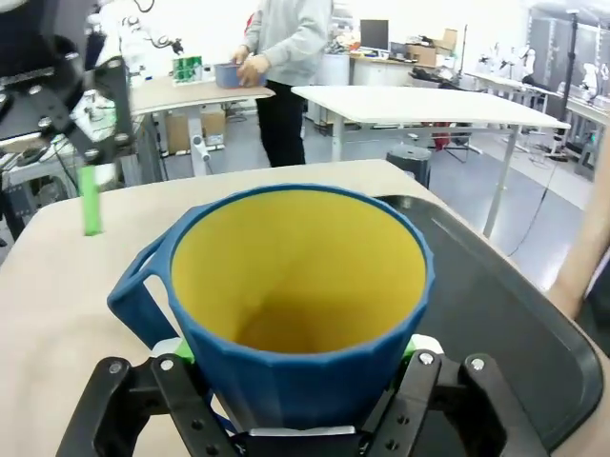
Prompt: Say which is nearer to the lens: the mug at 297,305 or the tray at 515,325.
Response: The mug.

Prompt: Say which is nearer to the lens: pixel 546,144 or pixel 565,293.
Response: Pixel 565,293.

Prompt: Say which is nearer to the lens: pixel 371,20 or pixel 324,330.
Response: Pixel 324,330.

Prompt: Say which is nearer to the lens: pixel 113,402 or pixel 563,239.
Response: Pixel 113,402.

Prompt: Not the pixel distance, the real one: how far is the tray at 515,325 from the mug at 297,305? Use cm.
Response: 22.4cm.

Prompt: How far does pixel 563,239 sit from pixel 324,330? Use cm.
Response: 259.8cm.

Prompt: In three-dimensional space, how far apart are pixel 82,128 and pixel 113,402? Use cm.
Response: 14.8cm.

